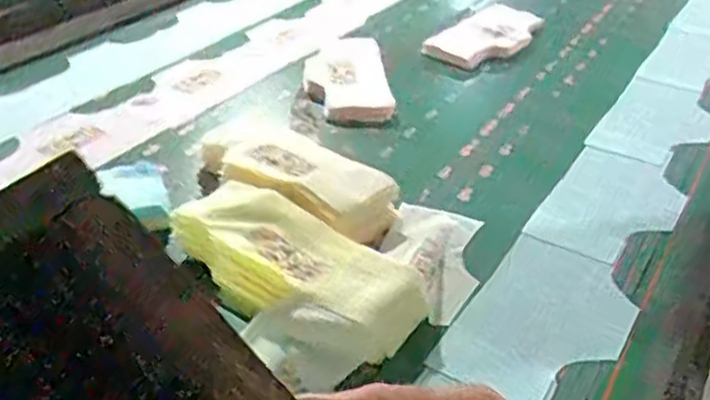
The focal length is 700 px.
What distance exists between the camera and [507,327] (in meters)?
0.819

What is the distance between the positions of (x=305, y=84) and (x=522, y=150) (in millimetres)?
404

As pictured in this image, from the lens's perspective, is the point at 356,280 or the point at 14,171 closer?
the point at 356,280

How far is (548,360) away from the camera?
2.554ft

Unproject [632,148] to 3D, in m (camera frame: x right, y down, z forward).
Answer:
(0.456, -0.084, 1.152)

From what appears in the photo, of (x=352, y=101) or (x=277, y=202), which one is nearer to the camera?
(x=277, y=202)

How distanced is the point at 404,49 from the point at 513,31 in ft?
1.013

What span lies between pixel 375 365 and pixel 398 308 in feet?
0.212

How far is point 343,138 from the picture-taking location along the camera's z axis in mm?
1132

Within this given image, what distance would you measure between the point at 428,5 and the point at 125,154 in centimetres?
85.3

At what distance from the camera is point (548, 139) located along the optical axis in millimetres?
1249

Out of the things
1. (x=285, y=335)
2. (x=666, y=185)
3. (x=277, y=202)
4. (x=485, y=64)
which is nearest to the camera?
(x=285, y=335)

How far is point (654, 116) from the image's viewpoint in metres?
1.314

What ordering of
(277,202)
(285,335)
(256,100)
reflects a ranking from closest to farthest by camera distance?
(285,335)
(277,202)
(256,100)

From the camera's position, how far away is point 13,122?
1.171 meters

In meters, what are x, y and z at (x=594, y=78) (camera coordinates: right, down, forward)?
(0.450, -0.228, 1.321)

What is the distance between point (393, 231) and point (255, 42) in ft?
2.406

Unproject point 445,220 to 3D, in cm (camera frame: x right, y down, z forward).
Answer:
(11.7, 2.7, 90.9)

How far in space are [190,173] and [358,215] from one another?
296 mm

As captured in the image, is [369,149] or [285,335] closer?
[285,335]

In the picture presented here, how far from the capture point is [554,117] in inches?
50.26

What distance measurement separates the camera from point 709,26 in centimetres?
162.4

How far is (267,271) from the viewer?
74.5 cm
